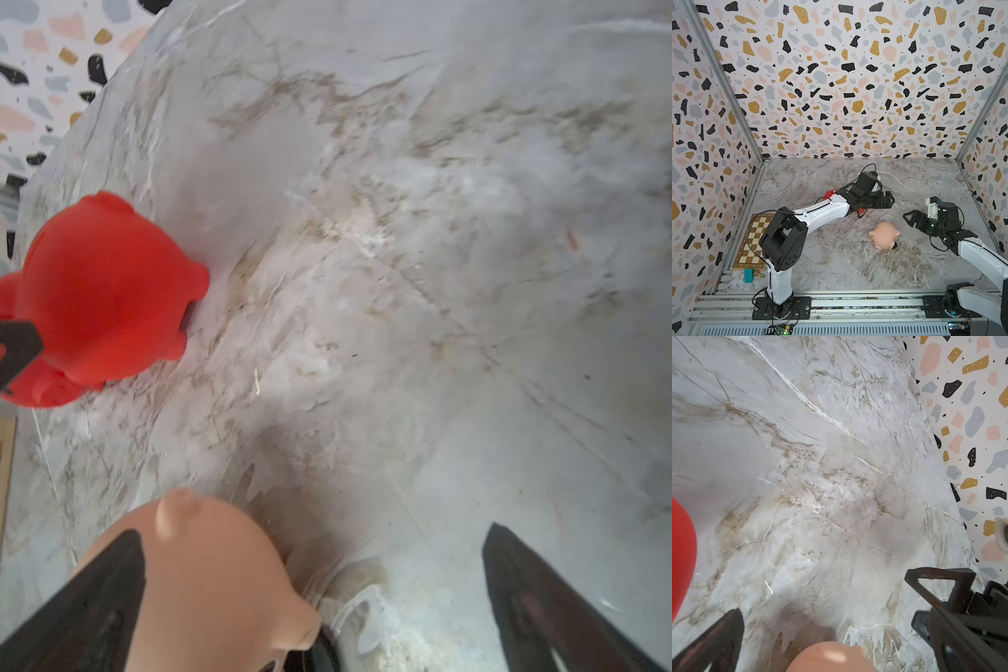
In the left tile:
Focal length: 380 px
> From the tips of the fingers, how far forward along the approach axis is the red piggy bank at pixel <106, 290> in centimeters? Format: JSON
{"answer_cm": 15.0}
> What's the approach-axis offset to the peach pig at pixel <209, 581> from the fingertips in centimeters? Format: JSON
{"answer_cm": 3.0}
> Does the red piggy bank at pixel <106, 290> lie left or right of the jaws? Format: JSON
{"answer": "left"}
